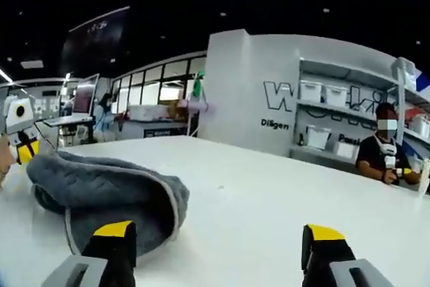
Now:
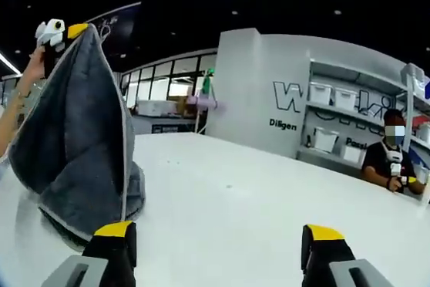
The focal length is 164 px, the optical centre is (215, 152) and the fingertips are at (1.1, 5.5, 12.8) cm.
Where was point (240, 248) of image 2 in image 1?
[236, 250]
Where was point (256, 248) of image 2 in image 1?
[253, 249]
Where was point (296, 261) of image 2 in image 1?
[296, 262]
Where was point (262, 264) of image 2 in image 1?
[259, 266]
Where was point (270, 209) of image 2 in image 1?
[266, 209]
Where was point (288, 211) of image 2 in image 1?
[284, 211]
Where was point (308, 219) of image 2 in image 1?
[305, 218]
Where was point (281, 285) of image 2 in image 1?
[280, 286]
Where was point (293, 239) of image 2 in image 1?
[291, 240]
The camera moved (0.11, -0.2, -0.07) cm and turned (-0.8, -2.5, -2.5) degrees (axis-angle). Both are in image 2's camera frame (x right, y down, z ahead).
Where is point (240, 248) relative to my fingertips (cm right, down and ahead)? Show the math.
Same point in image 1: (236, 250)
Lens distortion: too large to triangulate
Depth ≈ 20.7 cm
Right of the camera ≈ 3.5 cm
Down from the camera ≈ 13.9 cm
Offset = (right, down, depth) - fingertips = (3.5, 13.9, 20.7) - (1.1, 5.5, 12.8) = (2.4, 8.4, 7.9) cm
Between the fingers? no
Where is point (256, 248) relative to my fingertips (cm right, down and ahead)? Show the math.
Same point in image 1: (253, 249)
Lens distortion: too large to triangulate
Depth ≈ 20.9 cm
Right of the camera ≈ 6.1 cm
Down from the camera ≈ 14.3 cm
Offset = (right, down, depth) - fingertips = (6.1, 14.3, 20.9) - (1.1, 5.5, 12.8) = (5.0, 8.8, 8.1) cm
Between the fingers? no
